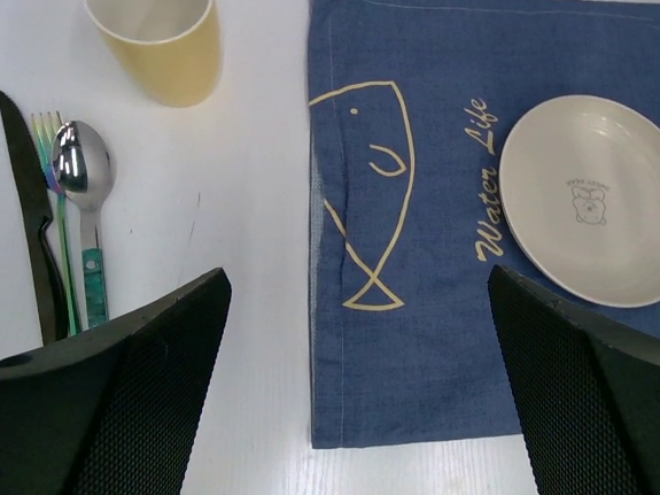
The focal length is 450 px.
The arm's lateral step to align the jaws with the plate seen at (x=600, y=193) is 0.225 meters right.
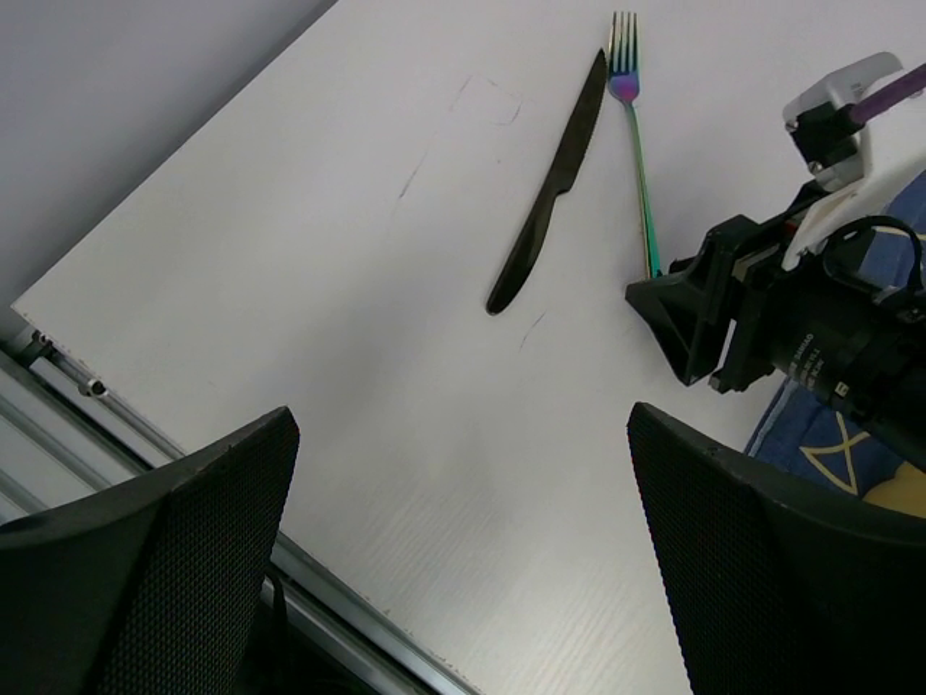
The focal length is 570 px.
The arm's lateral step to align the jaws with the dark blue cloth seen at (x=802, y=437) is 0.220 meters right.
